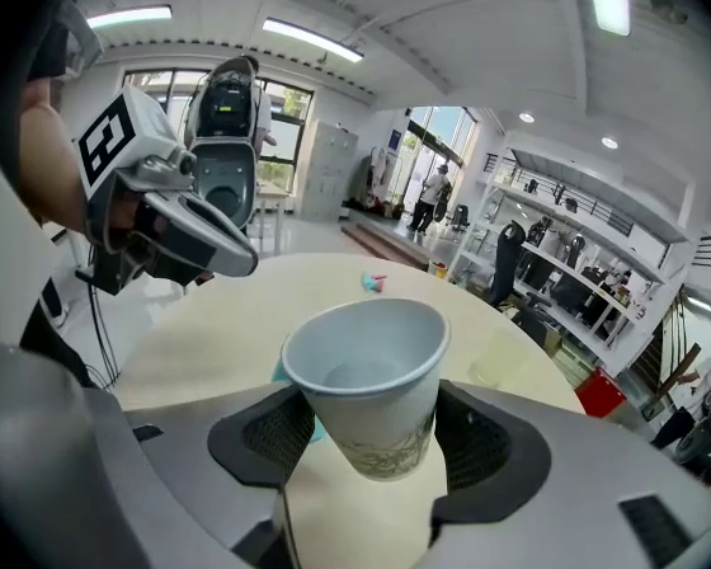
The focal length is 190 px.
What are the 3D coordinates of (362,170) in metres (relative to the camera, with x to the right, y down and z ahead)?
(0.126, -2.613, 4.063)

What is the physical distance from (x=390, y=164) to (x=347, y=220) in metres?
1.698

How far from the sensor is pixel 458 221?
20.632 feet

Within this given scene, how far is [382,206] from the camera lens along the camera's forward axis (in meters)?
4.538

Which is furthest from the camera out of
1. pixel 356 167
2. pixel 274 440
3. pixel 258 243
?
pixel 356 167

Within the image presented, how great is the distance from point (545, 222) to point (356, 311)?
290.7cm

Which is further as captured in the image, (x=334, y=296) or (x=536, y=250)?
(x=536, y=250)

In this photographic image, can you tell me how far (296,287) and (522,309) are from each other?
53.37 inches

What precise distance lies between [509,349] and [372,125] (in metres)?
4.863

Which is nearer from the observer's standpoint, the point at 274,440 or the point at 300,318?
the point at 274,440

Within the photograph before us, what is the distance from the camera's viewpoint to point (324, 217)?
389.3 cm

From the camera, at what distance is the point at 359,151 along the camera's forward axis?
3.782 m

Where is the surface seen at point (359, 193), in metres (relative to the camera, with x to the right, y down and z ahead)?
(0.082, -2.125, 4.268)

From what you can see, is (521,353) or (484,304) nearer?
(521,353)

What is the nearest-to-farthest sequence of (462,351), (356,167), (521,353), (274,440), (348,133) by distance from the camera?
(274,440)
(521,353)
(462,351)
(348,133)
(356,167)

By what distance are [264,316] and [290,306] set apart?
0.058 m

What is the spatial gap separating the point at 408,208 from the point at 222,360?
614.1 centimetres

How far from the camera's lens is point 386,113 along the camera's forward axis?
346.3 centimetres

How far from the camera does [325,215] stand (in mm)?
3862

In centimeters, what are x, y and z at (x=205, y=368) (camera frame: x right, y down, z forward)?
(-21.4, 11.7, 22.3)

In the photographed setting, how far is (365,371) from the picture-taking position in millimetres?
101

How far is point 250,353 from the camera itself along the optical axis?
0.270 meters

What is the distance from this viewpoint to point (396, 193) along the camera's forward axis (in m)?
5.030
